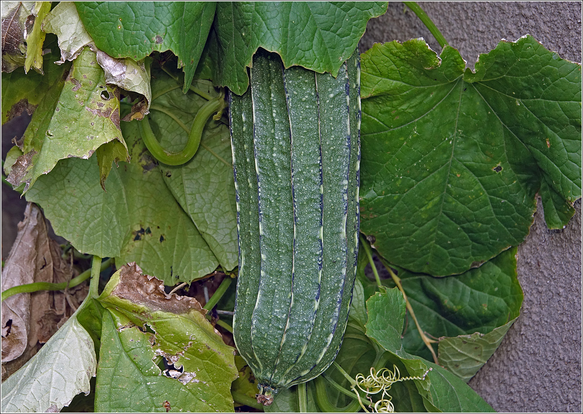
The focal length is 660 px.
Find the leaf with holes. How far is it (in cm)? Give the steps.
Location: (124, 215)
Edges: (51, 173), (215, 265)
Apparent size = √((215 - 51)² + (265 - 173)²) = 188 px
True size ≈ 17.3 cm
Depth = focal length × true size / apparent size = 660 × 17.3 / 188 = 60.7 cm
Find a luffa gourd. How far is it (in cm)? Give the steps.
Location: (296, 218)
Edges: (270, 402), (299, 67)
Apparent size = √((299 - 270)² + (402 - 67)²) = 336 px
True size ≈ 27.0 cm
Depth = focal length × true size / apparent size = 660 × 27.0 / 336 = 53.0 cm
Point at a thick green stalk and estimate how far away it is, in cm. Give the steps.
Location: (371, 261)
Edges: (361, 236), (381, 286)
Apparent size = √((381 - 361)² + (286 - 236)²) = 54 px
True size ≈ 5.2 cm
Depth = focal length × true size / apparent size = 660 × 5.2 / 54 = 63.6 cm
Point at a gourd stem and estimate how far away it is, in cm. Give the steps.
Location: (413, 314)
Edges: (386, 265), (438, 363)
Apparent size = √((438 - 386)² + (363 - 265)²) = 111 px
True size ≈ 10.8 cm
Depth = focal length × true size / apparent size = 660 × 10.8 / 111 = 64.2 cm
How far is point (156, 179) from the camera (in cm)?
61.0
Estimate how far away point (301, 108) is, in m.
0.512
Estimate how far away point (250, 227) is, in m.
0.543
